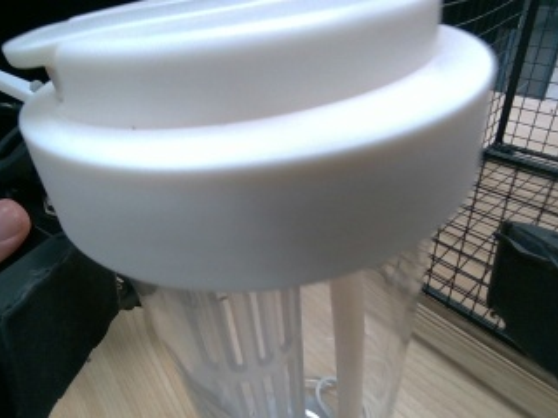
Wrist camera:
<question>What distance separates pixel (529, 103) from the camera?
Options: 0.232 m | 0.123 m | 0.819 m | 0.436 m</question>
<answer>0.436 m</answer>
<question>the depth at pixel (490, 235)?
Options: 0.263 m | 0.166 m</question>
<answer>0.263 m</answer>
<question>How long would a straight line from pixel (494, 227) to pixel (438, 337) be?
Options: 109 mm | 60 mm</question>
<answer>109 mm</answer>
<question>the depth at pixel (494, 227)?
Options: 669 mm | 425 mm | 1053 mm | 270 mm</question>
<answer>270 mm</answer>
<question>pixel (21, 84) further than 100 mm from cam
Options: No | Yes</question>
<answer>Yes</answer>
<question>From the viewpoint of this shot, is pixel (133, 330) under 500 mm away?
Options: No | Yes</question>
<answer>Yes</answer>
